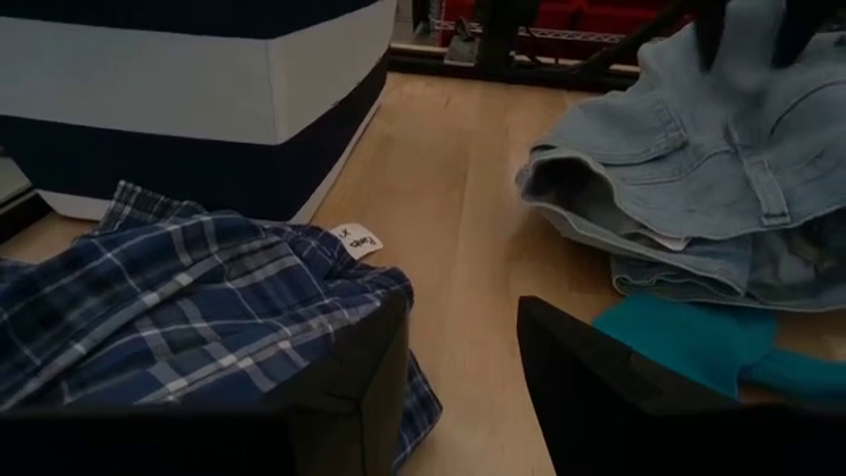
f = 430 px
The Euclidean distance from the gripper fingertips to the plaid shirt located at (173,304) is 5.0 in.
I need to move sideways to line up with the small white size tag located at (358,238), and the move is 2.5 in to the left.
The approach-axis offset between the TCP and the small white size tag located at (358,238) is 8.8 in.
